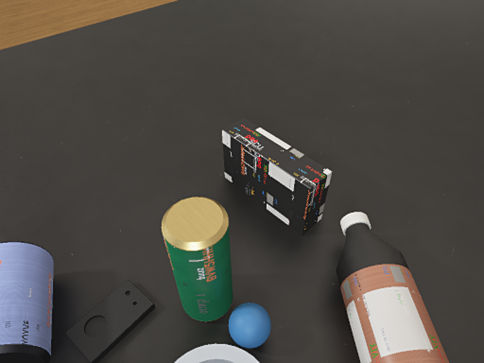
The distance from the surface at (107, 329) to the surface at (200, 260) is 145 mm.
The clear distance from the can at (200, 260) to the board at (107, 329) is 27 mm.
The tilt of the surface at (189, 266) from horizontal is 90°.
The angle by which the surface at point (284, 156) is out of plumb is 90°.
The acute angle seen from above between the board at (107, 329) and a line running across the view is 50°.
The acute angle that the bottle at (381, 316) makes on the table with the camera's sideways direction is 86°.
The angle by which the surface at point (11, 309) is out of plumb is 59°.
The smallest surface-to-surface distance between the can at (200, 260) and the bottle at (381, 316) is 105 mm.
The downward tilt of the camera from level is 46°.
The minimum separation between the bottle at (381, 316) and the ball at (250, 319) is 72 mm.
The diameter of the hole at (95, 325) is 21 mm.
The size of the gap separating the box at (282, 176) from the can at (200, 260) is 105 mm.
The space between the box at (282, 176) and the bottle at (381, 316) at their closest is 30 mm.
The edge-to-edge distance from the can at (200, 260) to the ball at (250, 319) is 10 mm.
